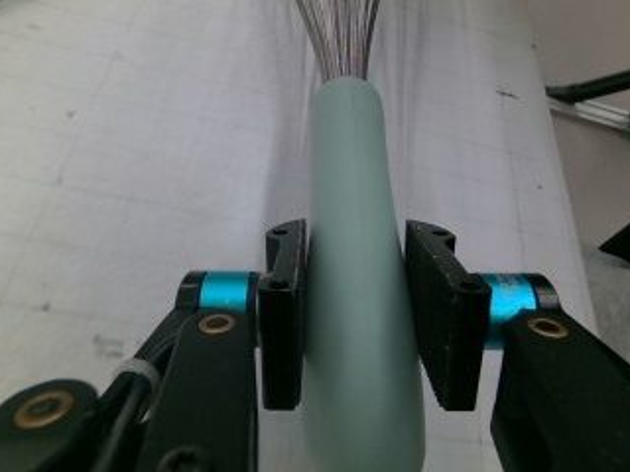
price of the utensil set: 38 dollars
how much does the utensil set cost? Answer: 38 dollars
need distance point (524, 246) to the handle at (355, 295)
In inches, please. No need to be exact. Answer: Straight line: 4 in.
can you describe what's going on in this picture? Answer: a black two-jaw gripper with shiny blue parts is lined up on either side of a pale green handle. thin metal wires fan out of the far end of the handle, a bit like a whisk. it's all over a whitish surface with faint grid lines and a few dark marks.
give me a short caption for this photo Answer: a robot gripper closing in on a whisk-like tool over a pale, marked-up surface.
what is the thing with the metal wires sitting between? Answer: it's between the two black jaws of the gripper.
